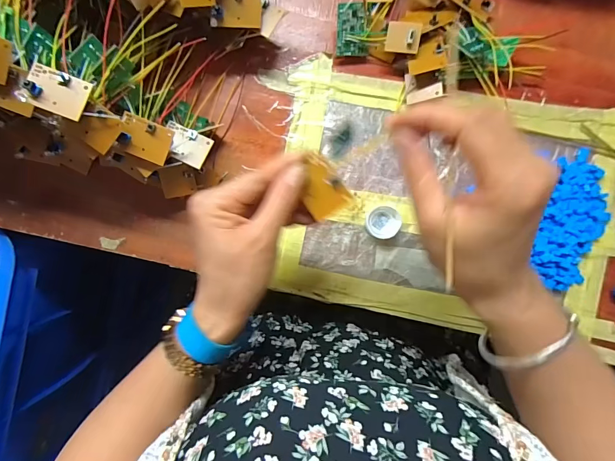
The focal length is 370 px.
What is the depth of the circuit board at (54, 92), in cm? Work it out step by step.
Edges: (25, 79), (86, 103)
Actual span ≈ 4.8 cm
Span in pixels = √((86 - 25)² + (103 - 79)²) = 66 px
Distance from the camera = focal length · actual span / span in pixels = 370 · 4.8 / 66 = 26.9 cm
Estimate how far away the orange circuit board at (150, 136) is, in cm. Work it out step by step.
Edges: (121, 127), (170, 147)
Actual span ≈ 4.4 cm
Span in pixels = √((170 - 121)² + (147 - 127)²) = 53 px
Distance from the camera = focal length · actual span / span in pixels = 370 · 4.4 / 53 = 30.7 cm
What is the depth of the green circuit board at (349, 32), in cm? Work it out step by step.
Edges: (352, 2), (351, 57)
Actual span ≈ 5.1 cm
Span in pixels = √((352 - 351)² + (57 - 2)²) = 55 px
Distance from the camera = focal length · actual span / span in pixels = 370 · 5.1 / 55 = 34.3 cm
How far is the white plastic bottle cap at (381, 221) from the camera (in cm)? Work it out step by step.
Edges: (365, 222), (402, 222)
Actual span ≈ 3.5 cm
Span in pixels = 402 - 365 = 37 px
Distance from the camera = focal length · actual span / span in pixels = 370 · 3.5 / 37 = 35.0 cm
